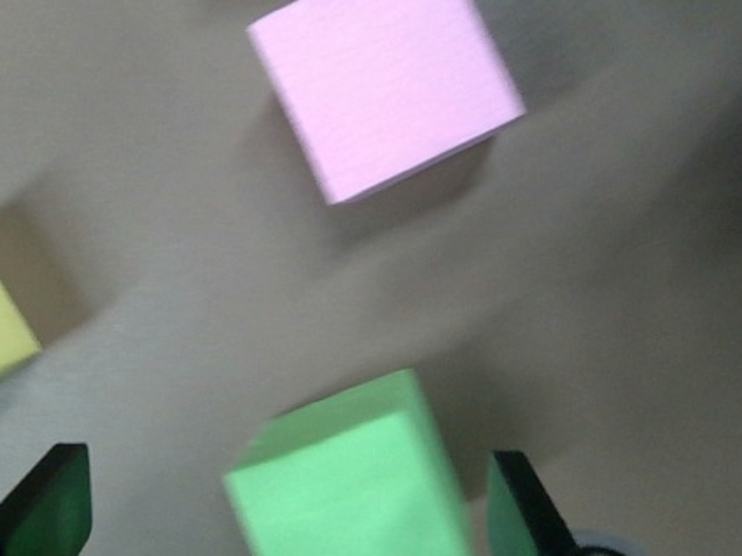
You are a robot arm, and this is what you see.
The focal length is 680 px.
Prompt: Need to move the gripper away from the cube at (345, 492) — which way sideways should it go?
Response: Left.

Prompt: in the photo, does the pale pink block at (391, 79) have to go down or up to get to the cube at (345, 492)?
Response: Down.

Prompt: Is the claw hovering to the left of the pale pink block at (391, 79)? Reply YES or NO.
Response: YES.

